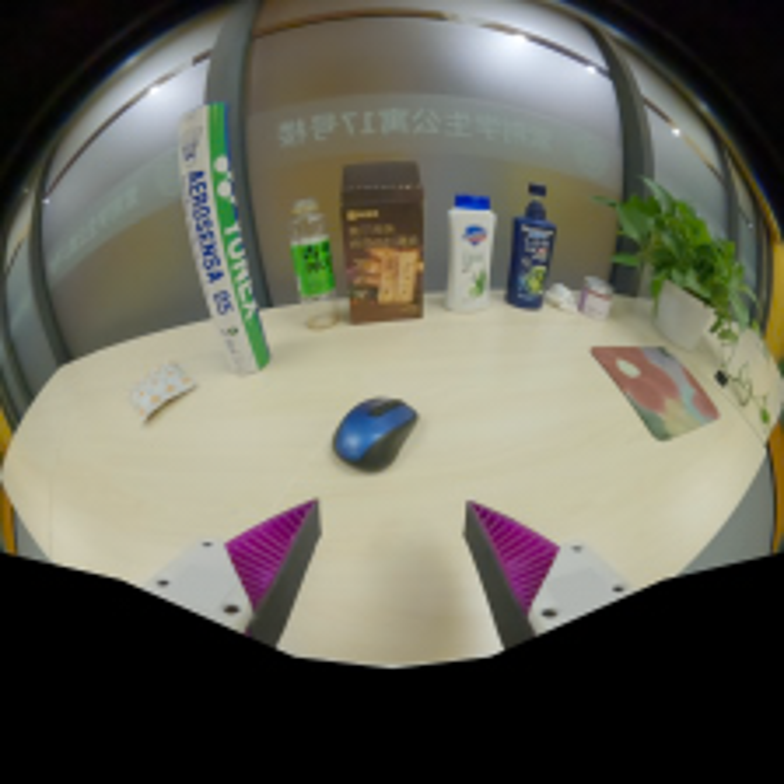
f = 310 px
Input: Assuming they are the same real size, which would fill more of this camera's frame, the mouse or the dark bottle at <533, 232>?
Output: The mouse.
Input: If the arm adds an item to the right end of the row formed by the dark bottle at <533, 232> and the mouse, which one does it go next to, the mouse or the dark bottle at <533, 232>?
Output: The dark bottle.
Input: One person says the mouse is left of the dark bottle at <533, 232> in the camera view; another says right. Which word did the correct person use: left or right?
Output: Left.
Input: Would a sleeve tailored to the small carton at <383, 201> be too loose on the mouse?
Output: Yes.
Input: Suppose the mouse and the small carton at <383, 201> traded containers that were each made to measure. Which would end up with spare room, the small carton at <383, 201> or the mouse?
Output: The mouse.
